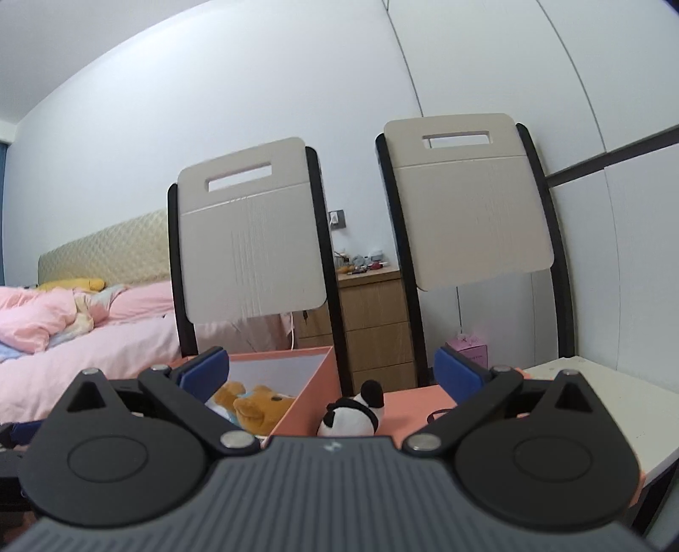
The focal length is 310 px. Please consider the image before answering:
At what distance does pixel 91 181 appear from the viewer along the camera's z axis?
5.157ft

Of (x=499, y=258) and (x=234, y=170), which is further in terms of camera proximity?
(x=234, y=170)

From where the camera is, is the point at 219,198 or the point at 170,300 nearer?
the point at 219,198

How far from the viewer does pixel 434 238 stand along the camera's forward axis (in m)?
0.545

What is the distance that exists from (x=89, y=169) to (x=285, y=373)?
2.043 metres

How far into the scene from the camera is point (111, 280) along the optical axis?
143.9 centimetres

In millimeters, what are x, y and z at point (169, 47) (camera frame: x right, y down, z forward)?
(-1084, -1520, 1518)

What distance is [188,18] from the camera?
4.928 ft

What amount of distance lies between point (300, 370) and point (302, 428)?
23.0 centimetres

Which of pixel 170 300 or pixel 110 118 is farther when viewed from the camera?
pixel 110 118

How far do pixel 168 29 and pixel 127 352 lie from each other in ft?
7.466

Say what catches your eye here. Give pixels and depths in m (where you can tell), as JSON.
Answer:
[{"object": "white desk", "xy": [603, 395]}, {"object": "panda plush", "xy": [352, 414], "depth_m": 0.314}]

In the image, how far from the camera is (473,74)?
738mm

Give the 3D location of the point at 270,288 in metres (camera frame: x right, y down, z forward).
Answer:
(-0.112, 0.028, 0.586)

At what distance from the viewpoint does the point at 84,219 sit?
1576 mm

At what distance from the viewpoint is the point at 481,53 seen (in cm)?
64.7

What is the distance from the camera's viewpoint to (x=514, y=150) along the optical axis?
0.538 meters

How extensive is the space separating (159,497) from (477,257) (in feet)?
1.908
